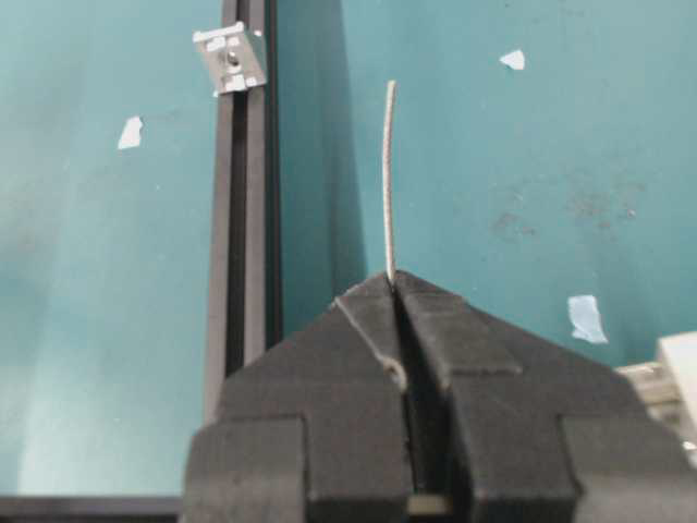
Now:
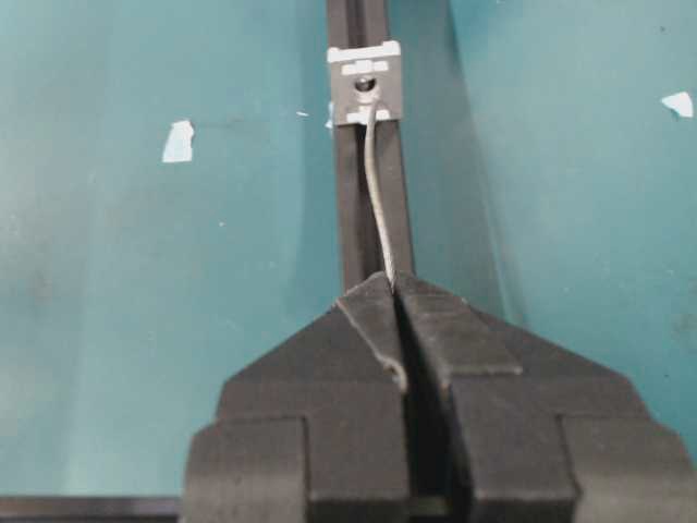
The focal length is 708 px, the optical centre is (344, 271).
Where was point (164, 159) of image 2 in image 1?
[119, 147]
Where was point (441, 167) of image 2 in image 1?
[324, 128]
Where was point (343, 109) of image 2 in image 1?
[219, 79]
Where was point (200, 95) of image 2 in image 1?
[149, 98]
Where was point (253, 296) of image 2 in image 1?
[176, 234]
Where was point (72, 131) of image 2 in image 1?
[55, 134]
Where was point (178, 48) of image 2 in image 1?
[136, 67]
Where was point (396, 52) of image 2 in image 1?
[241, 29]
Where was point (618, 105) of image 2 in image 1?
[465, 66]
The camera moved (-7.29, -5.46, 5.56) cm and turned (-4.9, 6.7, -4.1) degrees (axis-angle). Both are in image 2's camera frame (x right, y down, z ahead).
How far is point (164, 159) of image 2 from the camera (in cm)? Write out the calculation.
In image 1: (119, 147)
Lens distortion: small
Corrected for the turn = (119, 147) rotated by (4.9, -6.7, 4.1) degrees = (31, 56)
Disparity in x = 31 − 164 = -133 px
Pixels from centre = 31 − 344 = -313 px
Depth = (focal length × move right − pixels from centre × move ahead) ÷ disparity = (708 × (-7.29) − (-313) × 5.56) ÷ (-133) = (-5161.32 − (-1740.28)) ÷ (-133) = -3421.04 ÷ (-133) = 25.7 cm
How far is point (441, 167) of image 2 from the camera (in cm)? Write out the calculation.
In image 1: (324, 128)
Lens distortion: small
Corrected for the turn = (324, 128) rotated by (4.9, -6.7, 4.1) degrees = (252, 58)
Disparity in x = 252 − 441 = -189 px
Pixels from centre = 252 − 344 = -92 px
Depth = (focal length × move right − pixels from centre × move ahead) ÷ disparity = (708 × (-7.29) − (-92) × 5.56) ÷ (-189) = (-5161.32 − (-511.52)) ÷ (-189) = -4649.8 ÷ (-189) = 24.6 cm
